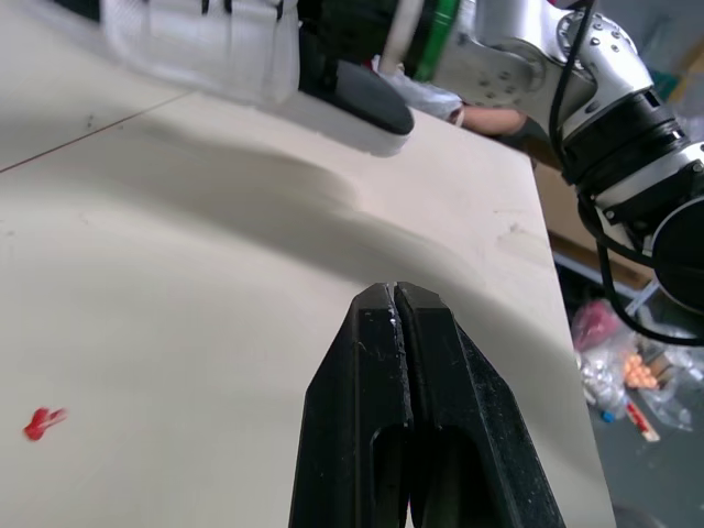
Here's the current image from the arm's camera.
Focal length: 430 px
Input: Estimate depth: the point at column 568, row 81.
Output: 252 mm
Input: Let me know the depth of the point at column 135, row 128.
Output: 350 mm
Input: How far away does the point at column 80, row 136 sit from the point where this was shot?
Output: 318 mm
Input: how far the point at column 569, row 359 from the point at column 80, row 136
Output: 392 mm
